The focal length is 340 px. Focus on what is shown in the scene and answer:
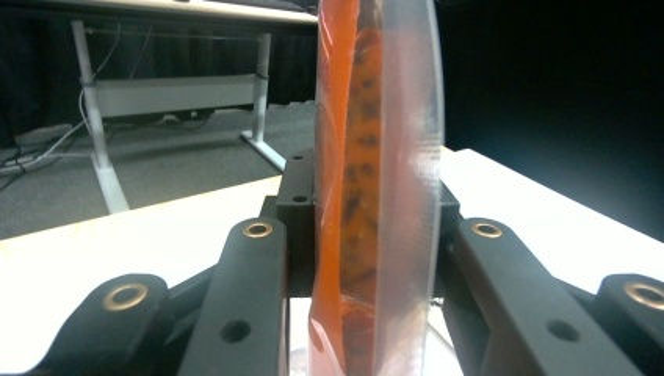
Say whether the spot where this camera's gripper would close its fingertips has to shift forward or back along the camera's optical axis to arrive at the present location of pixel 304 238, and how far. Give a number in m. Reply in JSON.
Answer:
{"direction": "back", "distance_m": 0.024}

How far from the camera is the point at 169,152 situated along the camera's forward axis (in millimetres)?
1729

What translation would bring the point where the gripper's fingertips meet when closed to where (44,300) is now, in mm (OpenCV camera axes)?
(-203, 82, 125)

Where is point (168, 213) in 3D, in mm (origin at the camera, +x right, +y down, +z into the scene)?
(-164, 26, 339)

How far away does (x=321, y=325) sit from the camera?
0.259ft

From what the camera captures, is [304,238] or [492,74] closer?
[304,238]

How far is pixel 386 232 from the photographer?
0.224 feet

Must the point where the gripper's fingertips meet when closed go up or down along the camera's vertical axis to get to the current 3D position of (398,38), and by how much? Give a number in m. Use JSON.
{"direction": "up", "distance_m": 0.023}

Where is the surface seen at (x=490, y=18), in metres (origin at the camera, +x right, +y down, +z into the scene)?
(0.491, -0.526, 1.042)

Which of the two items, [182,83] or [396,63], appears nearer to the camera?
[396,63]

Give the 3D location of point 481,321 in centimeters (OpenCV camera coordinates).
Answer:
(2.9, 2.6, 6.6)

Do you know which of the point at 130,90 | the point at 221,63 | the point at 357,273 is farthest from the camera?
the point at 221,63

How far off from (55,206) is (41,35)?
0.804m

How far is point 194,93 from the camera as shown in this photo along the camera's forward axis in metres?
1.590

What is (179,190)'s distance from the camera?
147.5cm

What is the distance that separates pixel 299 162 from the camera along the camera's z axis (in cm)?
11.0

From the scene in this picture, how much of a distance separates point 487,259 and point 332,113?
0.043 meters

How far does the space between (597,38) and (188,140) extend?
5.845 feet

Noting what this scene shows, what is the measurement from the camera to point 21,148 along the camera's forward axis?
5.027 feet

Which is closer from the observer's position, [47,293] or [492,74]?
[47,293]

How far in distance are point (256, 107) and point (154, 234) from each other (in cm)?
159.2

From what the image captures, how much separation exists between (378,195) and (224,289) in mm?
33

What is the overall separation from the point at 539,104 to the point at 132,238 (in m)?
1.007

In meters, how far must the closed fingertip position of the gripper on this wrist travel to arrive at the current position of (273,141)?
1.972

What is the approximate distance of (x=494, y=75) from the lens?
1045 mm

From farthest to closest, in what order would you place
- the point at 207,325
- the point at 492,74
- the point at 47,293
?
the point at 492,74
the point at 47,293
the point at 207,325

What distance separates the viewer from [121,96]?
140.1 cm
